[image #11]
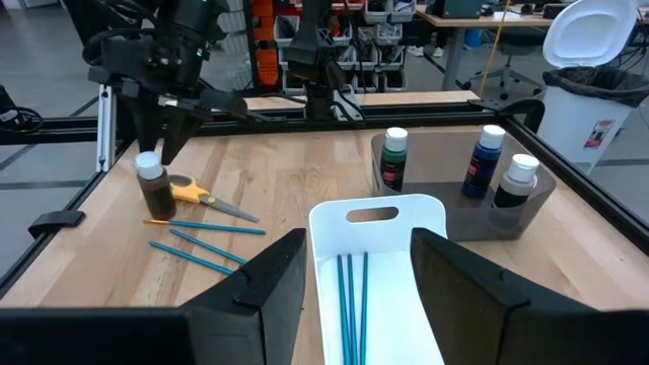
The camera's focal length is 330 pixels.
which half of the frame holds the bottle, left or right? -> Left
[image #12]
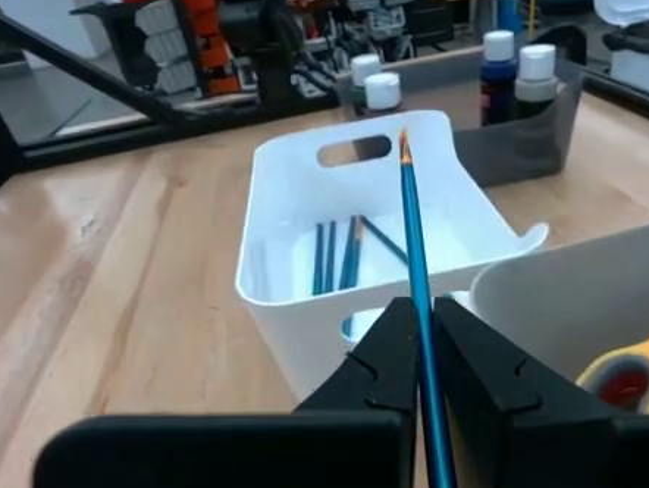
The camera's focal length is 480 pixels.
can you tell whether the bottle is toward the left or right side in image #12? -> Right
